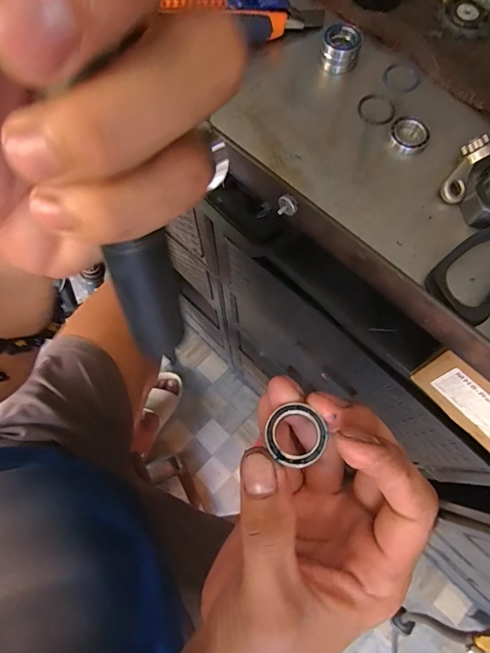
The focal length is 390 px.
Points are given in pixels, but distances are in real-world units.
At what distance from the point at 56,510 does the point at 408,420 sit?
31.6 centimetres

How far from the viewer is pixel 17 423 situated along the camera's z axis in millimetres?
515

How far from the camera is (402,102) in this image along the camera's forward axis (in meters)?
0.25

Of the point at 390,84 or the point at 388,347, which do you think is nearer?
the point at 390,84

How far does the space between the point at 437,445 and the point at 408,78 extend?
0.984 ft

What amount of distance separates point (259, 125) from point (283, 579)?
246 mm

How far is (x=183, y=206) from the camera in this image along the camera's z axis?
103 millimetres

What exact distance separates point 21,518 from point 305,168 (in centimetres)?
31.4

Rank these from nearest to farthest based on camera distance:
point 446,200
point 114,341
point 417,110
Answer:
point 446,200, point 417,110, point 114,341

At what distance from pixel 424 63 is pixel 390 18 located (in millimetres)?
44

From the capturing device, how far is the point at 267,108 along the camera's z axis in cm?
25.0

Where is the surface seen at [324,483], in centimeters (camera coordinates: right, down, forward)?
(4.0, 7.9, 19.6)

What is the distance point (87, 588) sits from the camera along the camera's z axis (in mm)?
309

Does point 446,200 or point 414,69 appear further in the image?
point 414,69

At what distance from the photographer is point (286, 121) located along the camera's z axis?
24.8 cm

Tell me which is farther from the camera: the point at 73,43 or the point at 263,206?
the point at 263,206

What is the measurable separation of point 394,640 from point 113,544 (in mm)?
851

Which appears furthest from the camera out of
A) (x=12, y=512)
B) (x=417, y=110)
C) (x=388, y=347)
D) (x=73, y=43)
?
(x=388, y=347)

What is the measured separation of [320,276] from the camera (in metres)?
0.34

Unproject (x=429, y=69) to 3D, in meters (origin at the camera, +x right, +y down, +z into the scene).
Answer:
(0.123, -0.171, 0.258)

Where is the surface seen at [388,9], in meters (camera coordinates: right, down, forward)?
(0.101, -0.223, 0.272)

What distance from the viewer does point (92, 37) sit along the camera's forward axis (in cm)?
6.6

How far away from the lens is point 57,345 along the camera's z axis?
58.3 centimetres
